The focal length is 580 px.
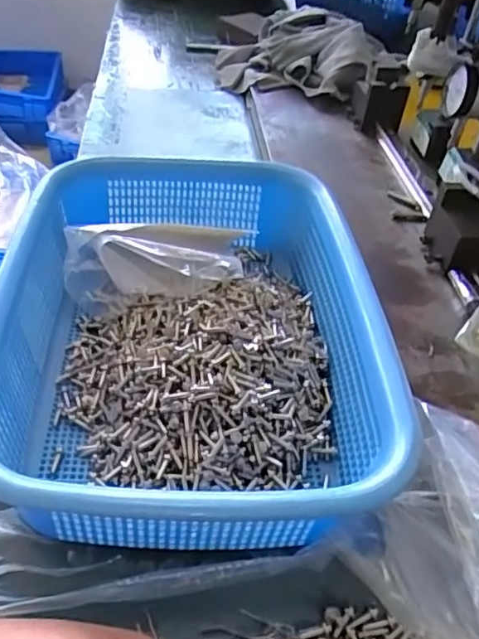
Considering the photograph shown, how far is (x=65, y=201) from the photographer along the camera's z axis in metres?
0.423

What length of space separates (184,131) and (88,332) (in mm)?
361

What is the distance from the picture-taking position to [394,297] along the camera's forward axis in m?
0.423

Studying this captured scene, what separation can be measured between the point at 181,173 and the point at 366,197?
18.4cm

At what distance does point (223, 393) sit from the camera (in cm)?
31.9

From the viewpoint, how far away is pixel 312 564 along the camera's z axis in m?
0.278

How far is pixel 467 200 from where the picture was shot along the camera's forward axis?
446mm

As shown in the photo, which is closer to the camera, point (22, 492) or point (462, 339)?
point (22, 492)

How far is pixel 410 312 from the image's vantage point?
0.415 meters

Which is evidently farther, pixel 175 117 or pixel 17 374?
pixel 175 117

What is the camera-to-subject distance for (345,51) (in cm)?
67.8

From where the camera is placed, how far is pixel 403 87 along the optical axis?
1.984 ft

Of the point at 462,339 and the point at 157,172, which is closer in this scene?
the point at 462,339

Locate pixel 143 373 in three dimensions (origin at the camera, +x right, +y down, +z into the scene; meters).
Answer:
(-0.055, 0.030, 0.328)

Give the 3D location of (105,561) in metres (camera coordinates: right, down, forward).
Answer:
(-0.063, 0.114, 0.274)

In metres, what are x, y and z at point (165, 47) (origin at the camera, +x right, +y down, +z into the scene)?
(-0.112, -0.411, 0.858)

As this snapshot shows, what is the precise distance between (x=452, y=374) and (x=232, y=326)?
0.458 feet

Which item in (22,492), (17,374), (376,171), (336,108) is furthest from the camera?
(336,108)

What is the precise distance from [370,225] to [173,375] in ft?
0.818

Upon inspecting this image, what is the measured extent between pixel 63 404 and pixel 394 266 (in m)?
0.264

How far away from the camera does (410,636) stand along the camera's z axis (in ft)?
0.886

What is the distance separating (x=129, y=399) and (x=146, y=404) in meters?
0.014

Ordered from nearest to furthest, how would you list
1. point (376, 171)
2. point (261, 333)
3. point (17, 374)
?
point (17, 374) < point (261, 333) < point (376, 171)
